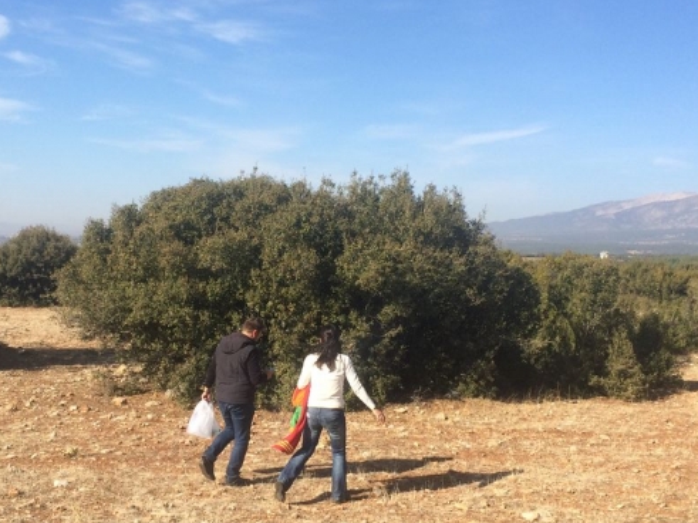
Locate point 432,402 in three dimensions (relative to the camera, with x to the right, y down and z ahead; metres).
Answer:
(1.41, 2.41, 13.74)

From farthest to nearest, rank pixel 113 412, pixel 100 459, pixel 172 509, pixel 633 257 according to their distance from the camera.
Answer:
pixel 633 257
pixel 113 412
pixel 100 459
pixel 172 509

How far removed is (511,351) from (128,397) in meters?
6.96

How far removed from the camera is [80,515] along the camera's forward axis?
7034mm

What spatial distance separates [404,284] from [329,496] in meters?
5.86

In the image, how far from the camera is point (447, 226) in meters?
14.8

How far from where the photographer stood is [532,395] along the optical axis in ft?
48.7

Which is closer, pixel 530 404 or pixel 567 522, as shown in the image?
pixel 567 522

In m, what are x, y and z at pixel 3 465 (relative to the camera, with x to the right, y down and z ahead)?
(-3.91, 2.31, 8.84)

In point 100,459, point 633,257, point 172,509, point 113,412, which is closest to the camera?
point 172,509

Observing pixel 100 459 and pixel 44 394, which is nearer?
pixel 100 459

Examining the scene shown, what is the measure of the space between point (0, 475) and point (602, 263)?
12.7 m

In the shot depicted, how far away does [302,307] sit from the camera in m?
13.0

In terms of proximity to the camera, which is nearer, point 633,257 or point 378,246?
point 378,246

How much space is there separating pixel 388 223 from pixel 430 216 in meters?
0.78

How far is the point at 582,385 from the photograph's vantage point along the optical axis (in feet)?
49.8

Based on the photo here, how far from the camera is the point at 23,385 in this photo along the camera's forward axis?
14431mm

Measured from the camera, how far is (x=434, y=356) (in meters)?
14.6

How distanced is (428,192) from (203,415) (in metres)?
7.79

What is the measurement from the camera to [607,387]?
1469cm

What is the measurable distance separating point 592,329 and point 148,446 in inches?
353

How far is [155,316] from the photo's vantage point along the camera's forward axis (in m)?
13.0

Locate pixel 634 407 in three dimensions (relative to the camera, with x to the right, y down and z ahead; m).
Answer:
(4.81, 2.47, 13.92)
